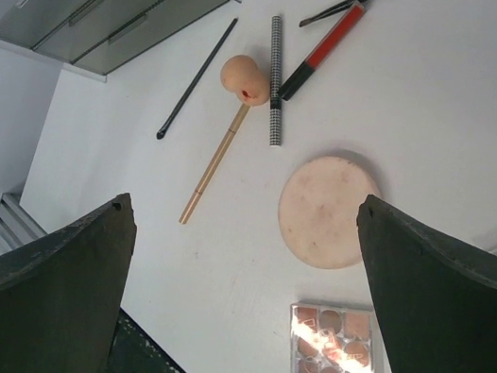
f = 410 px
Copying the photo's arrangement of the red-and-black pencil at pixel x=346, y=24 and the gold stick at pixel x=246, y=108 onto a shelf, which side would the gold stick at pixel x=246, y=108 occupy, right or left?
left
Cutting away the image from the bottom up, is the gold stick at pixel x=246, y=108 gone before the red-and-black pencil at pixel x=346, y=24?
yes
